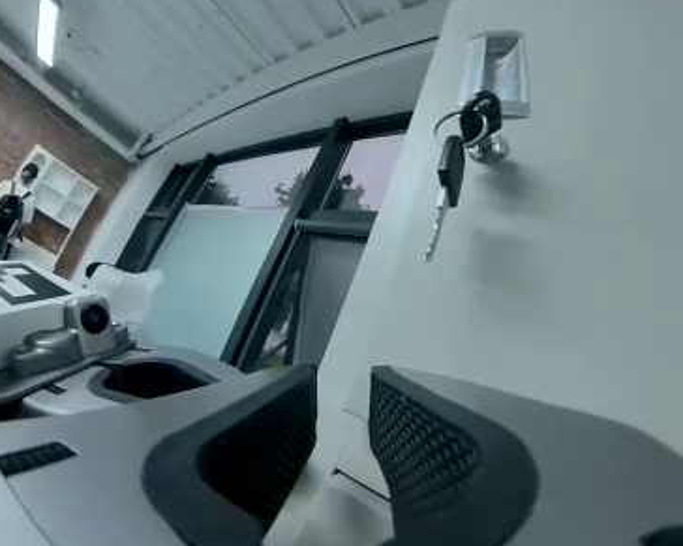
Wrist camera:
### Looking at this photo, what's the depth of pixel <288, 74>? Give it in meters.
1.458 meters.

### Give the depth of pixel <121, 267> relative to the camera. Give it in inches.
107.7 inches.

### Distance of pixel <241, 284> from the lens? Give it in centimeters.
144.8 centimeters.

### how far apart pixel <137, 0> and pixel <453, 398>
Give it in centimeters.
263.2 centimeters.

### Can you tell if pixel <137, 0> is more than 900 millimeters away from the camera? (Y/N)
Y.

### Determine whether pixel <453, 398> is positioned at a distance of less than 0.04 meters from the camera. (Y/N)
N.

